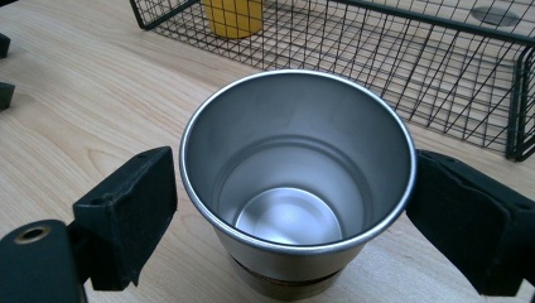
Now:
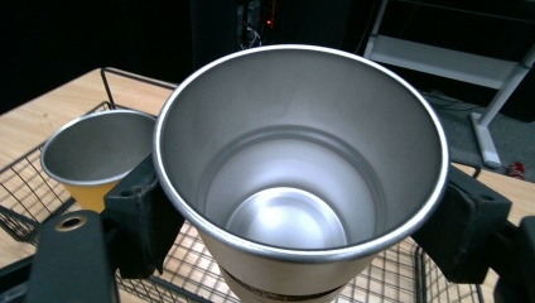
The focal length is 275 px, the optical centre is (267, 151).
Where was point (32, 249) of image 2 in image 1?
[149, 34]
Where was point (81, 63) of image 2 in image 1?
out of view
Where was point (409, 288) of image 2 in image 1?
[506, 81]
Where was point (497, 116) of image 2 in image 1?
out of view
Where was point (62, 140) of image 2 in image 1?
out of view
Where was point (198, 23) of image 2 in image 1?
out of view
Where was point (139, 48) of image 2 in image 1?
out of view
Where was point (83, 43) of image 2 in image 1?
out of view
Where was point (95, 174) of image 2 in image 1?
out of view
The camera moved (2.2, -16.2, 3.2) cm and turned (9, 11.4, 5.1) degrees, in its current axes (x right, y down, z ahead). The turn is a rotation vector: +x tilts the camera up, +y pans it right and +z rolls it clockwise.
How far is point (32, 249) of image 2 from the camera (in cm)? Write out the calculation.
Match in image 1: (149, 34)
Lens distortion: small
With the camera's turn undone = (149, 34) rotated by (-9, -11.4, -5.1) degrees = (77, 86)
Disparity in y = 86 - 249 = -163 px
Pixels from centre = 86 - 151 = -65 px
Depth = (focal length · move down - pixels from centre · move ahead) / disparity = (275 · (-16.2) - (-65) · 3.2) / (-163) = (-4455 - (-208)) / (-163) = -4247 / (-163) = 26.1 cm
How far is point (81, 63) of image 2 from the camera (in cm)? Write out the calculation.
Match in image 1: out of view, so can't triangulate
Depth ≈ 99.2 cm
